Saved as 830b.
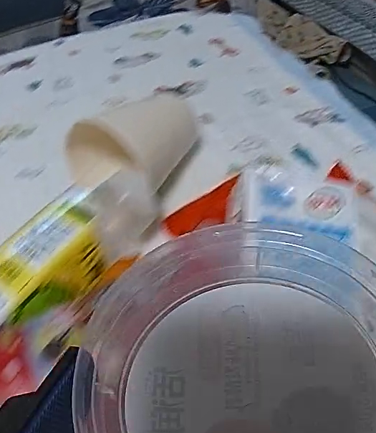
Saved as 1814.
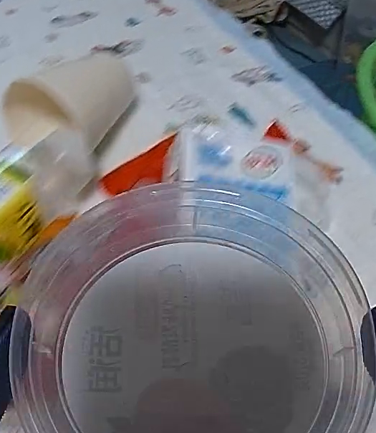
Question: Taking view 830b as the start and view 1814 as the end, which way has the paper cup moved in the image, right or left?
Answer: Left

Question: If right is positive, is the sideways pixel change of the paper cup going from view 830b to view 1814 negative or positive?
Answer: Negative

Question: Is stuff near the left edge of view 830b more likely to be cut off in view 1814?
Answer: Yes

